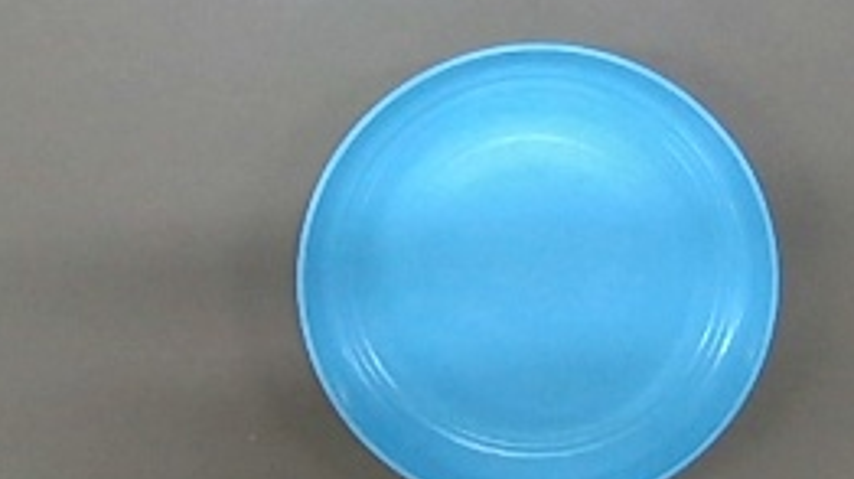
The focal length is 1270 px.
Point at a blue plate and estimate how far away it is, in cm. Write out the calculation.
Pixel: (536, 242)
Opposite edges: (298, 280), (777, 280)
Apparent span = 777 - 298 = 479 px
Real span: about 19.8 cm
Distance from the camera = focal length * real span / apparent span = 1270 * 19.8 / 479 = 52.5 cm
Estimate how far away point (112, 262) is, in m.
0.553
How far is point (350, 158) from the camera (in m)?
0.527
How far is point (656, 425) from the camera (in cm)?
53.5
